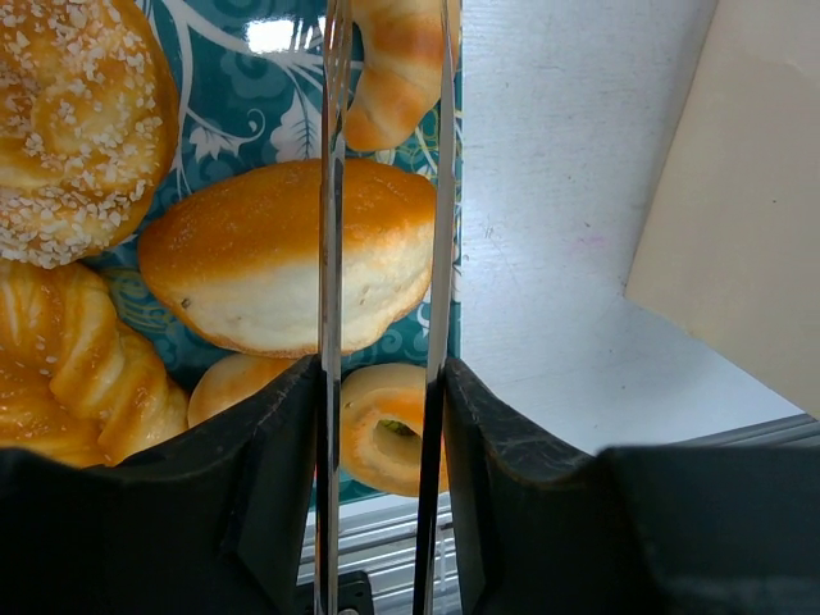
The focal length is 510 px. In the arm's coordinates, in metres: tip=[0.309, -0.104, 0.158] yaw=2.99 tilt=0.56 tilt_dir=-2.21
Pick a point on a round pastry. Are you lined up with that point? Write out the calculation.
Round pastry: at (382, 396)
Spot straight below the gripper: (339, 285)
Gap right in the picture ≈ 0.025 m
Gap up in the picture ≈ -0.076 m
Picture right, in the arm's axes = (cos(yaw), sin(yaw)) = (cos(2.99), sin(2.99)) = (-0.989, 0.151)
Picture up, in the arm's axes = (-sin(yaw), cos(yaw)) = (-0.151, -0.989)
Move = gap right · picture right + gap up · picture up = 0.025 · (-0.989, 0.151) + (-0.076) · (-0.151, -0.989) = (-0.013, 0.079) m
Goal = tip + move = (0.309, -0.104) + (-0.013, 0.079) = (0.296, -0.025) m
Distance to move = √((-0.013)² + 0.079²) = 0.080 m
Lined up (within 0.02 m)? 0.080 ≥ 0.02, so no
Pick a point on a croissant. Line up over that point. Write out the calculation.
Croissant: at (90, 397)
Spot straight below the gripper: (339, 285)
Gap right in the picture ≈ -0.116 m
Gap up in the picture ≈ -0.054 m
Picture right, in the arm's axes = (cos(yaw), sin(yaw)) = (cos(2.99), sin(2.99)) = (-0.989, 0.151)
Picture up, in the arm's axes = (-sin(yaw), cos(yaw)) = (-0.151, -0.989)
Move = gap right · picture right + gap up · picture up = -0.116 · (-0.989, 0.151) + (-0.054) · (-0.151, -0.989) = (0.123, 0.036) m
Goal = tip + move = (0.309, -0.104) + (0.123, 0.036) = (0.432, -0.068) m
Distance to move = √(0.123² + 0.036²) = 0.128 m
Lined up before the move (within 0.02 m)? 0.128 ≥ 0.02, so no
